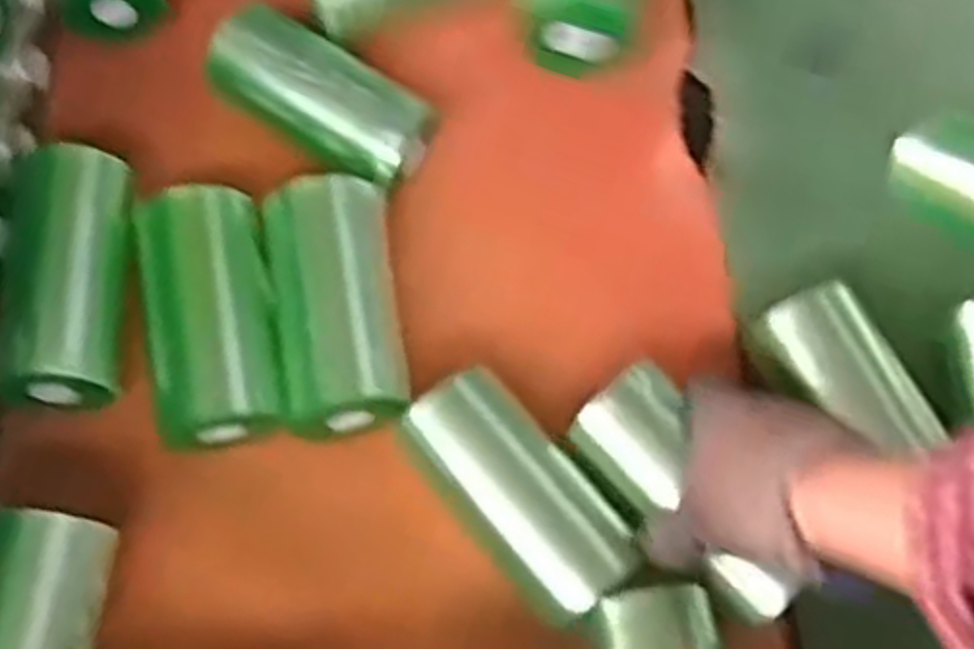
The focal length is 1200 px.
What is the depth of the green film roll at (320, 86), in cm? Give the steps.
Endpoints: (215, 29), (418, 161)
True span ≈ 13.1 cm
Span in the image = sqrt((418 - 215)^2 + (161 - 29)^2) = 242 px
Distance from the camera = focal length * true span / span in the image = 1200 * 13.1 / 242 = 65.0 cm
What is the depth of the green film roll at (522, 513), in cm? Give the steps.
Endpoints: (431, 388), (603, 598)
True span ≈ 12.8 cm
Span in the image = sqrt((603 - 431)^2 + (598 - 388)^2) = 271 px
Distance from the camera = focal length * true span / span in the image = 1200 * 12.8 / 271 = 56.7 cm
